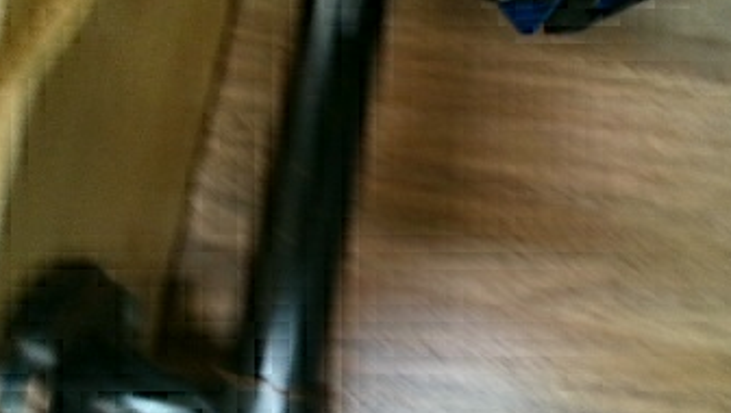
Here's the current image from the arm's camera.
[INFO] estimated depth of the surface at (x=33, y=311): 13.4 centimeters
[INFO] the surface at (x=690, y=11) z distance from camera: 22.2 centimeters
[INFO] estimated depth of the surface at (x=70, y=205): 14.9 centimeters
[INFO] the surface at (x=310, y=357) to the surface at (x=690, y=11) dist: 17.6 centimeters
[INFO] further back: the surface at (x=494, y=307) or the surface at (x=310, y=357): the surface at (x=494, y=307)
